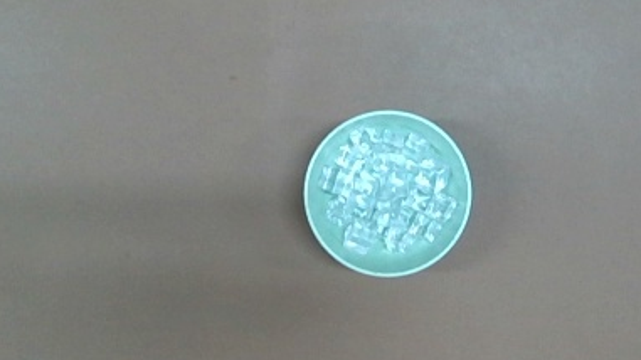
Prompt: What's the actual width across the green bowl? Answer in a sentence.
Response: The breadth of the green bowl is about 0.138 metres.

